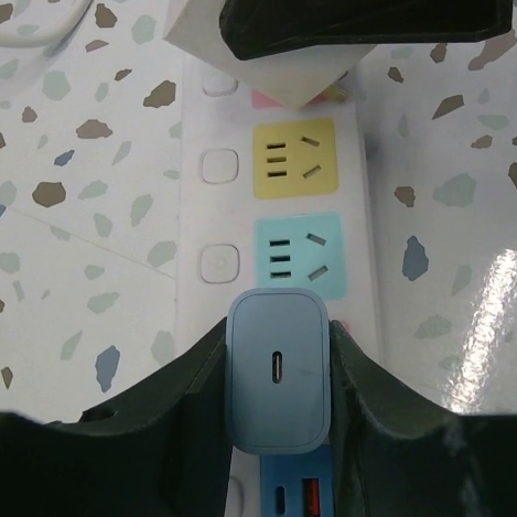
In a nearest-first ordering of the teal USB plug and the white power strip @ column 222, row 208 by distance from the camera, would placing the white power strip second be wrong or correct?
correct
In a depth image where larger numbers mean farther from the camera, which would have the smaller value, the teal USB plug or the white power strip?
the teal USB plug
